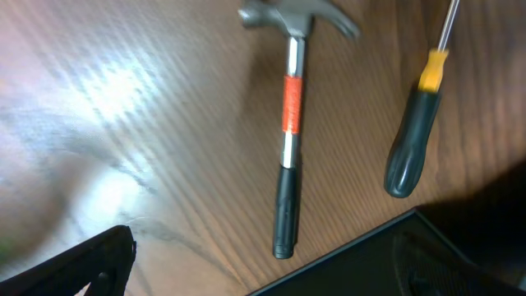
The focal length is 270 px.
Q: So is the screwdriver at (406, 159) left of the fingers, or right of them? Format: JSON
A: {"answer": "right"}
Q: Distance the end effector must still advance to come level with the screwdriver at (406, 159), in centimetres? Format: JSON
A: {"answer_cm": 8.4}
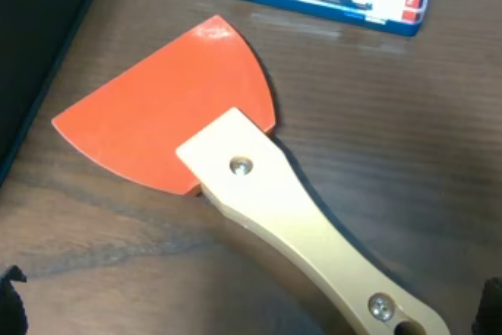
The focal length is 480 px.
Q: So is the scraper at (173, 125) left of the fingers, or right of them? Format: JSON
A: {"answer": "left"}
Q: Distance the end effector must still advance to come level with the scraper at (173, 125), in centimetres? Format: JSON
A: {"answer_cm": 12.8}
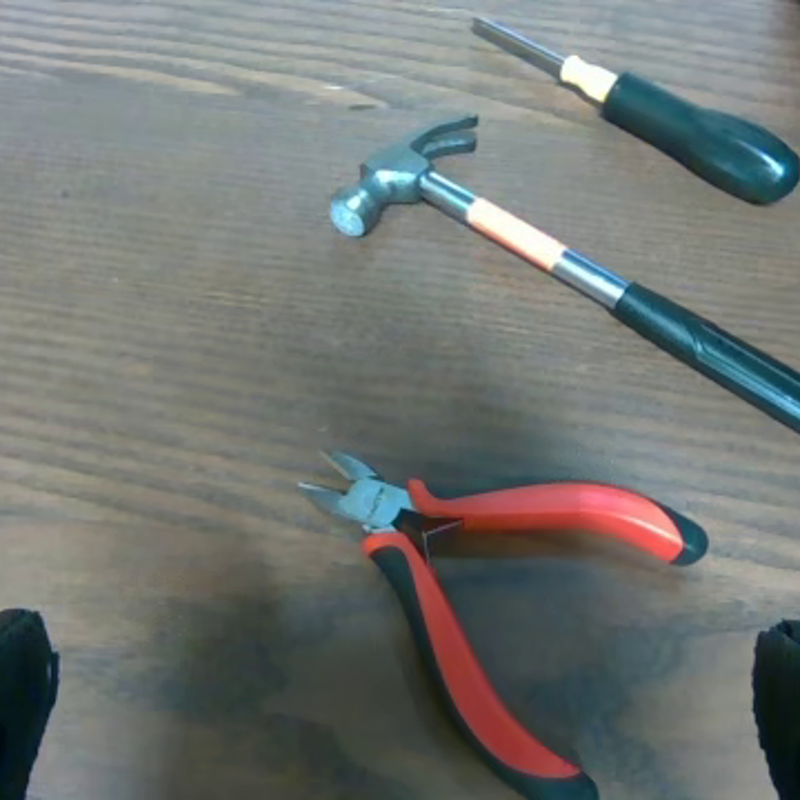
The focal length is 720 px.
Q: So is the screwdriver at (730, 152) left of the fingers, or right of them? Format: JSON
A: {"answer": "right"}
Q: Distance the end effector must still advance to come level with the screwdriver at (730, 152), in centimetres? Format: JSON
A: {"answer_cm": 20.0}
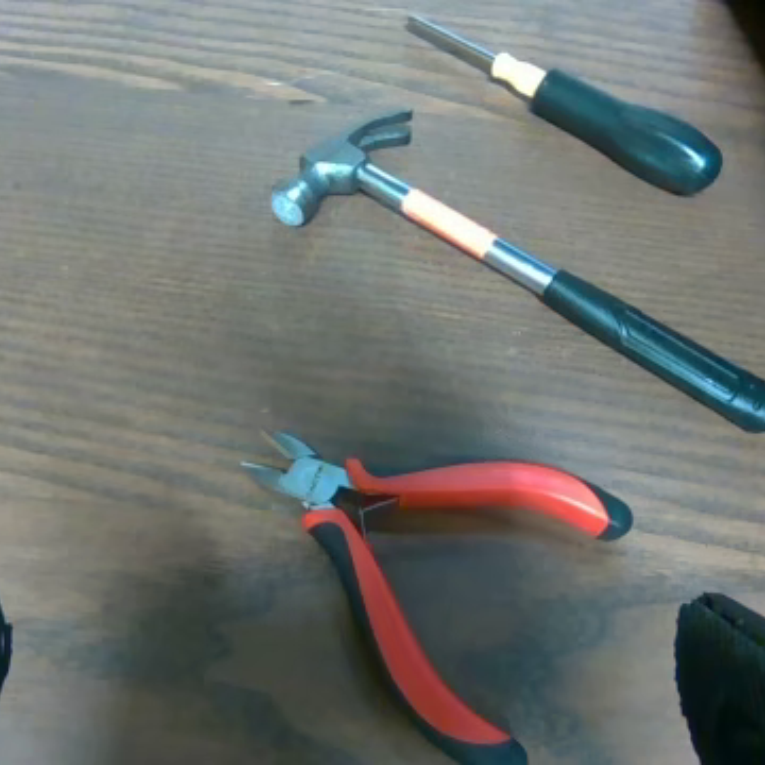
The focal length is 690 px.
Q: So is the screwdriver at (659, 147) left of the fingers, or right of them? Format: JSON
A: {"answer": "right"}
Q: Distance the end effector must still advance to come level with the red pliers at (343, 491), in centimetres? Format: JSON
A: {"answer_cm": 8.9}
